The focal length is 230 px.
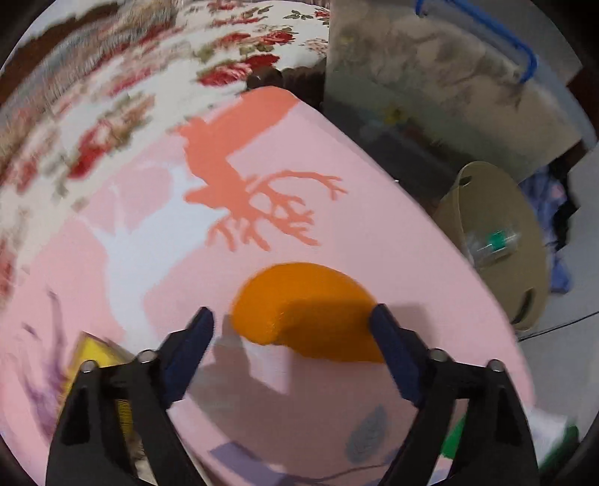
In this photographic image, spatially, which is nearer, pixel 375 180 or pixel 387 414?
pixel 387 414

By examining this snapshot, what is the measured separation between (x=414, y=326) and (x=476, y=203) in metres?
0.249

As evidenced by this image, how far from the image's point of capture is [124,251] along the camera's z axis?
0.463 ft

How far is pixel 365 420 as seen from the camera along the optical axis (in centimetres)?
10.5

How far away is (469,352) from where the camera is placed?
11.5cm

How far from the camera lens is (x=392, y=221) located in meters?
0.149

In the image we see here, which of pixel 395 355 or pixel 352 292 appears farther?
pixel 352 292

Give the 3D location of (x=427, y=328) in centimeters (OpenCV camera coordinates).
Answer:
(8.6, 4.9, 12.3)

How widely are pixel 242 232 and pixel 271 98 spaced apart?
152 millimetres

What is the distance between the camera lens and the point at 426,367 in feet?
0.206

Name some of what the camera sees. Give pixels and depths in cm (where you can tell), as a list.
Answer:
- flowered bedspread (149, 82): 34.0 cm
- yellow packet (97, 355)
- orange peel (307, 310): 10.6 cm

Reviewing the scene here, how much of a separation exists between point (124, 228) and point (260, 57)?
0.442 meters

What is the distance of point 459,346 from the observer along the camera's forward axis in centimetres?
11.8

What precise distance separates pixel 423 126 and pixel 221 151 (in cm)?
30.5

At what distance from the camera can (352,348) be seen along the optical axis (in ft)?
0.358

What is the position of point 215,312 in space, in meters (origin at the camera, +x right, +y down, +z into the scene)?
(-0.046, 0.036, 0.128)

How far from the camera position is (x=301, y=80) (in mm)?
325
